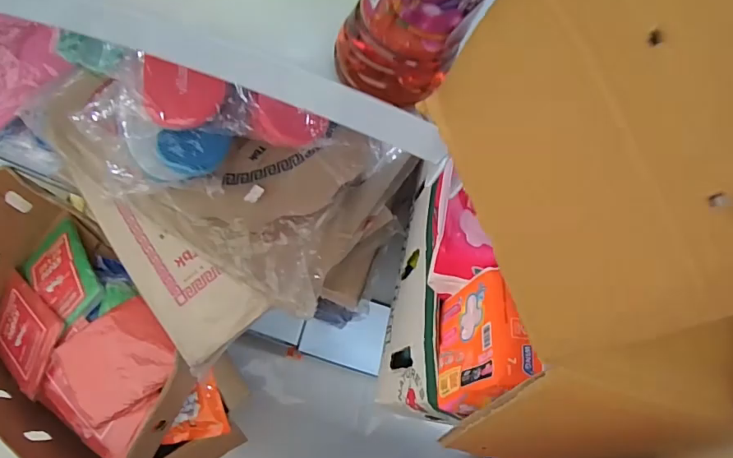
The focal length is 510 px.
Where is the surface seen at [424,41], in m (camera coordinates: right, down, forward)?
(0.022, -0.082, 0.209)

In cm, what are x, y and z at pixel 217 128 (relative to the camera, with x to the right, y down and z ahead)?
(-13.4, -9.1, 43.0)

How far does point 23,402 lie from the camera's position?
614 mm

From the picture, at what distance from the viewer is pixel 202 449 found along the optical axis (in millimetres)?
735

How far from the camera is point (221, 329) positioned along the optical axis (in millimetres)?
504

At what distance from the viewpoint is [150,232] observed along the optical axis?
0.51 metres

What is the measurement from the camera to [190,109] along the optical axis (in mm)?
416

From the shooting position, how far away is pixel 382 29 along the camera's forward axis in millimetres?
210

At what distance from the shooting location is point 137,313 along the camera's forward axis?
2.179 ft

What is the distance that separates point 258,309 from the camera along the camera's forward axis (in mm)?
506

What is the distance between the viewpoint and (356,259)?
0.56 metres

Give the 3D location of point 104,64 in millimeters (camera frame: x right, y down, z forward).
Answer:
(-306, -195, 504)
